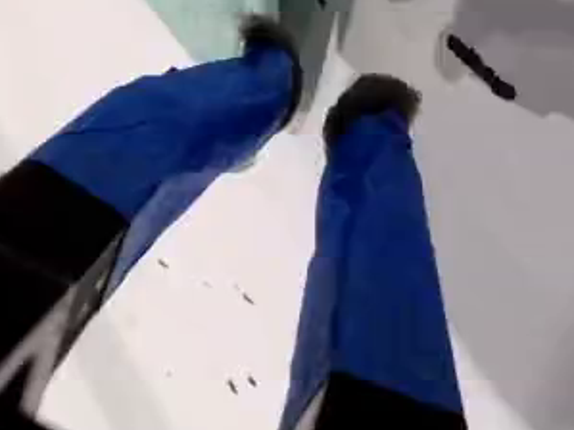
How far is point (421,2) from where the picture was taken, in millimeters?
148 mm
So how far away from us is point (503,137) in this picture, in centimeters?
14.5 cm
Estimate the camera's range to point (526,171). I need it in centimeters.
14.4 cm
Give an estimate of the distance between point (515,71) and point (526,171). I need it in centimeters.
1.6 cm
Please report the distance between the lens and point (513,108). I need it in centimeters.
14.2 cm
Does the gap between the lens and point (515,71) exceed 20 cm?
no
